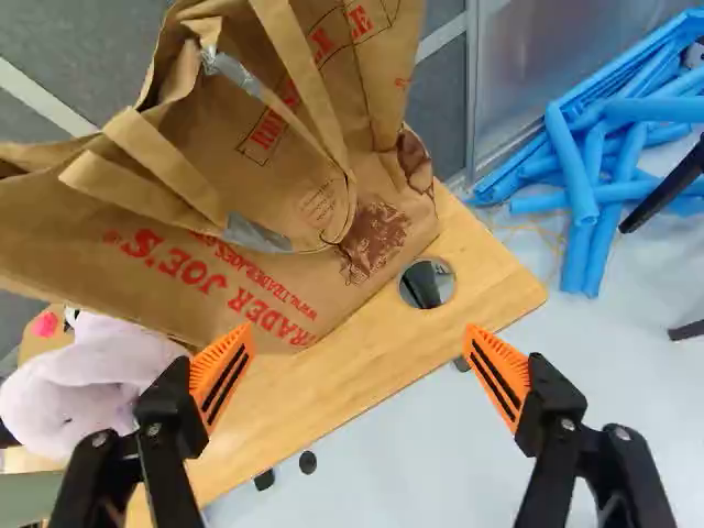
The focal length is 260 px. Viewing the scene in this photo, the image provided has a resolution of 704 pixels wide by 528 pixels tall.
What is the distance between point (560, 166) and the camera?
980 millimetres

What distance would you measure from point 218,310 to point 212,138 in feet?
0.547

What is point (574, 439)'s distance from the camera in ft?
0.328

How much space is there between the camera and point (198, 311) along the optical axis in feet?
0.864

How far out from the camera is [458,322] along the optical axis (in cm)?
32.8

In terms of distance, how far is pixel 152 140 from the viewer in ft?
0.498

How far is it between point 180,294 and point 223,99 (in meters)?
0.172

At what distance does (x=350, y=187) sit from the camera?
254 mm

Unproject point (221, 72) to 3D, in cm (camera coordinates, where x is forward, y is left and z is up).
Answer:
(15.7, 8.6, 12.4)

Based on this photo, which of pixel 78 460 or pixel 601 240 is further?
pixel 601 240

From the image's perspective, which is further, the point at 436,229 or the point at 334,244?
the point at 436,229

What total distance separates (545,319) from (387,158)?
3.055 ft

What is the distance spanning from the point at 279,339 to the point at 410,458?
0.812m

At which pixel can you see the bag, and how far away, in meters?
(188, 257), 0.241 meters

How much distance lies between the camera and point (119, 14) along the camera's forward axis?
42.4 centimetres

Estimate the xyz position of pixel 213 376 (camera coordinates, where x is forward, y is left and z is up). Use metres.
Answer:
(0.129, 0.073, -0.050)

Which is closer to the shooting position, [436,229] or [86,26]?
[436,229]

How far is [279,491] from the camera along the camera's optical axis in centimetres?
94.0
